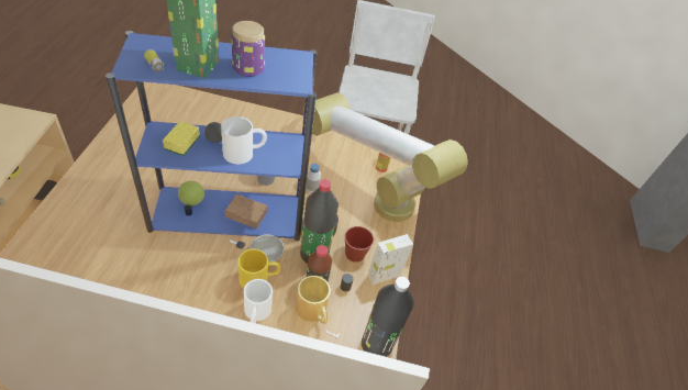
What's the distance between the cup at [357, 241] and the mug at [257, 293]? About 1.1 feet.
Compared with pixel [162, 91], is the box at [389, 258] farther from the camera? Nope.
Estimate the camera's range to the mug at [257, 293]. About 4.5 feet.
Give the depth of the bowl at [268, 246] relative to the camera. About 5.0 feet.
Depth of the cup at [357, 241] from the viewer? About 5.1 feet.
